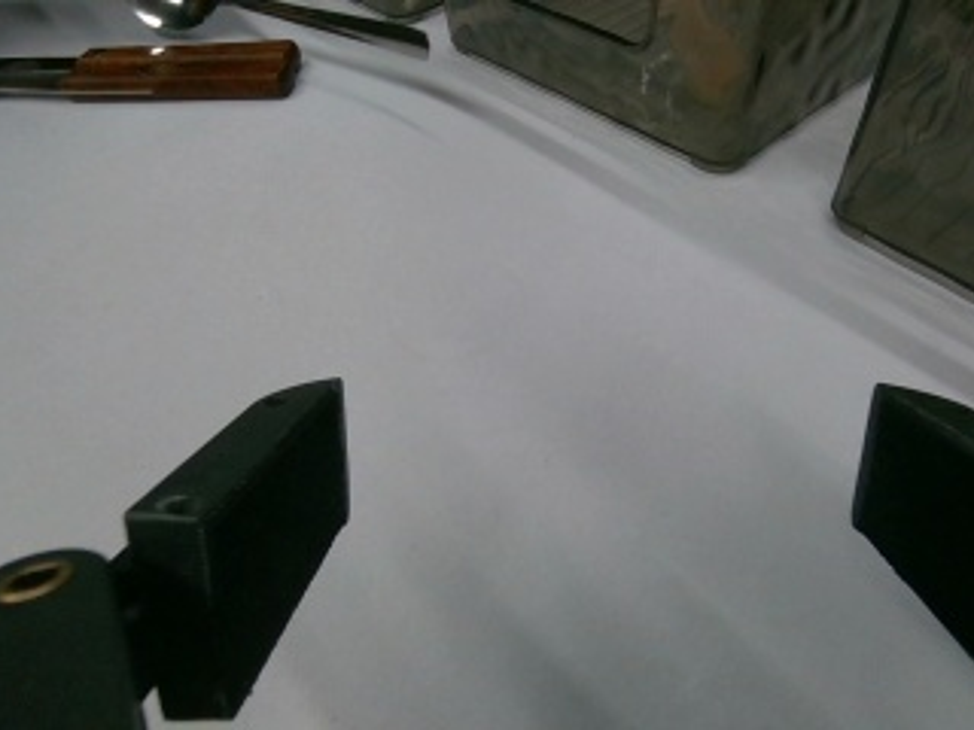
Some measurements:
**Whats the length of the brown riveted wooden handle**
3.9 inches

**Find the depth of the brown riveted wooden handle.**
10.7 inches

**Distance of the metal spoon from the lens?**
11.4 inches

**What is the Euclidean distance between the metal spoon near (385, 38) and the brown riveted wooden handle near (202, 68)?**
3.0 inches

